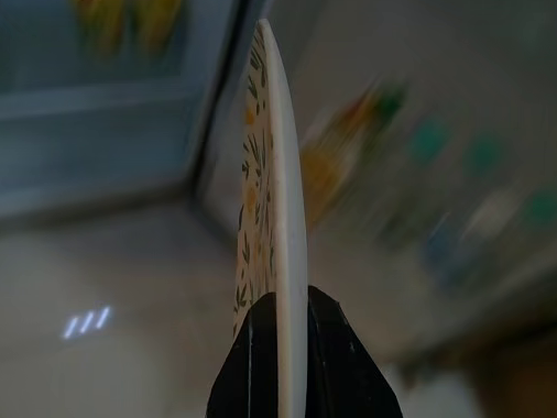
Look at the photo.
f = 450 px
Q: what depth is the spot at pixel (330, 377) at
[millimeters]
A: 70 millimeters
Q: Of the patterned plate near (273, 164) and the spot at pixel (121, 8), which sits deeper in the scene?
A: the spot at pixel (121, 8)
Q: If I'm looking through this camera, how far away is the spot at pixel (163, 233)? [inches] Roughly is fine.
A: 36 inches
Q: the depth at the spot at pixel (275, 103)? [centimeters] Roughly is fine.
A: 10 centimeters
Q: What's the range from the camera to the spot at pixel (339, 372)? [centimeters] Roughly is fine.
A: 7 centimeters
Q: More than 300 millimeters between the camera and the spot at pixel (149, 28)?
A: yes
